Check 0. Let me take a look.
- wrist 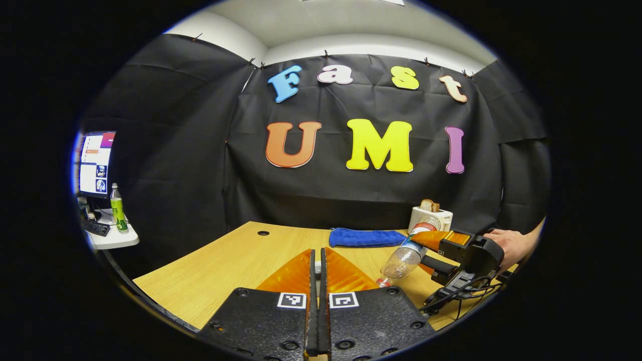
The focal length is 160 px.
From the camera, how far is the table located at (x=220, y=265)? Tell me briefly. Close to 320 mm.
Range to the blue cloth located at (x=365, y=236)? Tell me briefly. Somewhere near 584 mm.
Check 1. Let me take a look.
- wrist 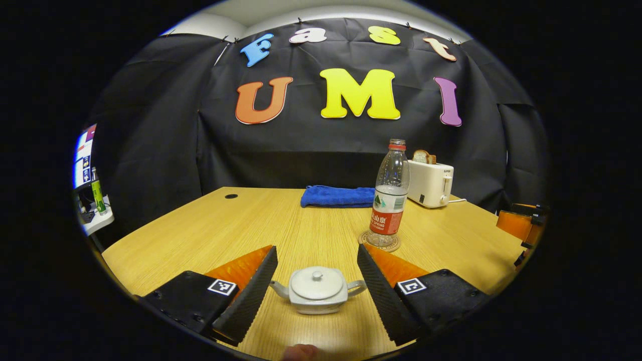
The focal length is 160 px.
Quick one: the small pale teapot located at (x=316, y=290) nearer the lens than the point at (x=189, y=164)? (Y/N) Y
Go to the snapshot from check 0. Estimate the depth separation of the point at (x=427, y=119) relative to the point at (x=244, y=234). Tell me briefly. Something like 90 mm.
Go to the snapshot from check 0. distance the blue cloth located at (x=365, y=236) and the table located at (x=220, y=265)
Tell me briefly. roughly 522 mm
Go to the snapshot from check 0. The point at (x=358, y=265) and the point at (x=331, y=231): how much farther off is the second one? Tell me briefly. Around 251 mm, I think.
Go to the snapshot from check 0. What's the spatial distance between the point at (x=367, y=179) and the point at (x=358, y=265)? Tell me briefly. I'd say 434 mm.
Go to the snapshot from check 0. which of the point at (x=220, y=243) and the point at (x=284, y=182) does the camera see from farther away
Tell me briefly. It's the point at (x=284, y=182).
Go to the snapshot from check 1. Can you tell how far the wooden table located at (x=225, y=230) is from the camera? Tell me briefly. 311 mm or so.
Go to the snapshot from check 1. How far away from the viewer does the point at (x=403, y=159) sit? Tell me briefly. Depth: 215 mm.
